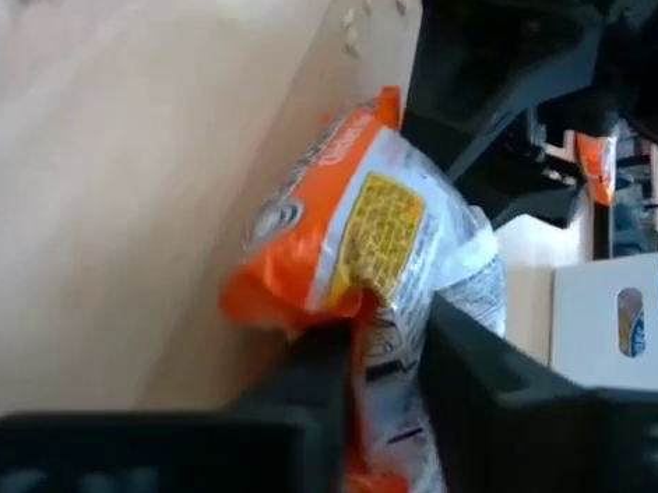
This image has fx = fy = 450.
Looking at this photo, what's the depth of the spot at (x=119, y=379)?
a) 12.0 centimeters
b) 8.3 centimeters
b)
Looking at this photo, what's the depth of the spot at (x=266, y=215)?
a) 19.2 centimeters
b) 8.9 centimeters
b)
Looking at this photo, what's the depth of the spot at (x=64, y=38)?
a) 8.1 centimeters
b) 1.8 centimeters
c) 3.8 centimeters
a)
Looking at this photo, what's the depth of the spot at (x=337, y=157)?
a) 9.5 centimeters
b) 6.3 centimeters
a)
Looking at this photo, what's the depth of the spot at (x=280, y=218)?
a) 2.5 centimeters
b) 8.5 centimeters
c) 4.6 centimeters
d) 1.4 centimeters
b)
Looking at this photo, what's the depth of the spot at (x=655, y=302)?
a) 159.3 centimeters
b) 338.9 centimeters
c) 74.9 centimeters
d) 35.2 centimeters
d)
